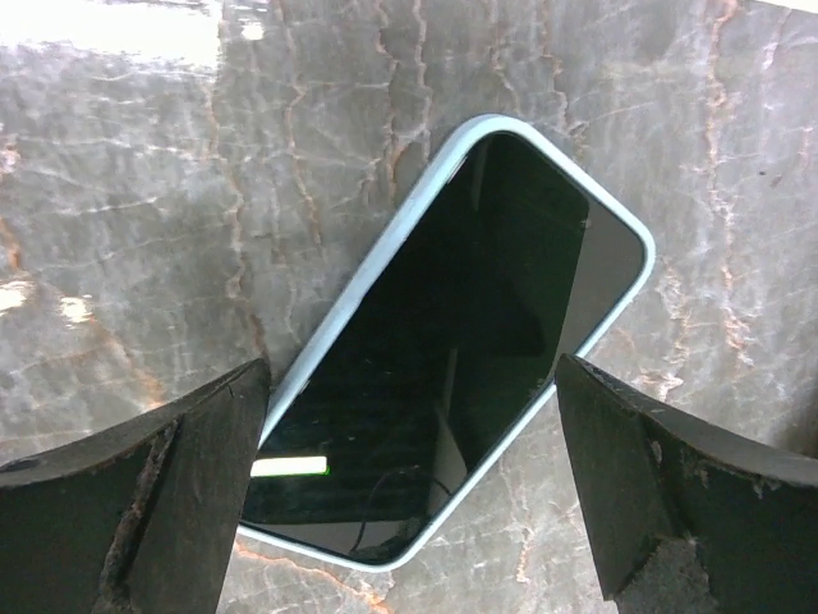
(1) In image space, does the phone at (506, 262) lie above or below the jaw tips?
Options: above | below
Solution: above
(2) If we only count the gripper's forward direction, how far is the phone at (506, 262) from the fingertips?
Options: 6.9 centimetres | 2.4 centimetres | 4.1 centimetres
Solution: 2.4 centimetres
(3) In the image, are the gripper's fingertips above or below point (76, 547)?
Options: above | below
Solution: above
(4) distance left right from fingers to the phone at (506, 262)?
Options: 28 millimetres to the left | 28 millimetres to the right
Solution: 28 millimetres to the right
